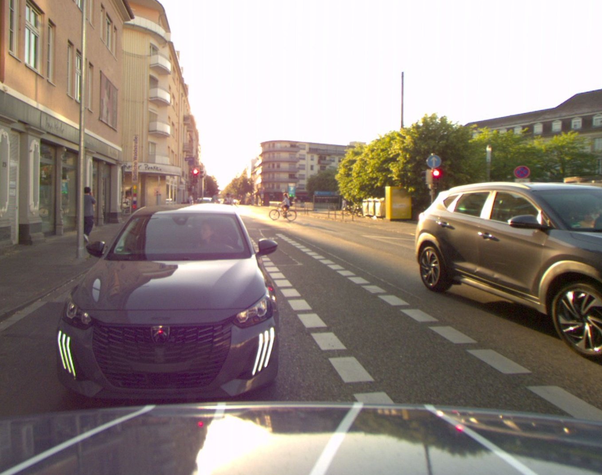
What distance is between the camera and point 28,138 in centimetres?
938

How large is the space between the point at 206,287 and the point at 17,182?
9.22 m

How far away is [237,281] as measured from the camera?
11.4ft

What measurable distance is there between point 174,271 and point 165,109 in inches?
1501

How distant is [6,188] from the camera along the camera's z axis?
8.37 metres

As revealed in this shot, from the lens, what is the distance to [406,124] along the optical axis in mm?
33191

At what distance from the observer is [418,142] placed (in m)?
28.2

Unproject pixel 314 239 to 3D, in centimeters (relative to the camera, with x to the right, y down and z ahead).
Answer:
(40, 4, 1566)

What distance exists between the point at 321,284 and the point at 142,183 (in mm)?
32044

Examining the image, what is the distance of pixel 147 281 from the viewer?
3.38m

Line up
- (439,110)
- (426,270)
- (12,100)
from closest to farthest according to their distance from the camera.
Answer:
(426,270), (12,100), (439,110)

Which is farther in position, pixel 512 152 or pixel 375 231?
pixel 512 152

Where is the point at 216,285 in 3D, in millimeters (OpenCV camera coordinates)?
(-717, 400, 3337)

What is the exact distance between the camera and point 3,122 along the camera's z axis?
26.1 feet

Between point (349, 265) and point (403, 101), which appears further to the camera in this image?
point (403, 101)

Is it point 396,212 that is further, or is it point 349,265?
point 396,212

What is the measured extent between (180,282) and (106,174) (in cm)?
1824

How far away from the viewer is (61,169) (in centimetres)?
1217

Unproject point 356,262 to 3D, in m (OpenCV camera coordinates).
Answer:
(1.27, 0.57, 10.48)

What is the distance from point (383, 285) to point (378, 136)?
31401 millimetres

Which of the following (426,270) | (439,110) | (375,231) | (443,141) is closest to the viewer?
(426,270)

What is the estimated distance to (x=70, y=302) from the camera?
115 inches

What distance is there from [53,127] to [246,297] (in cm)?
1105
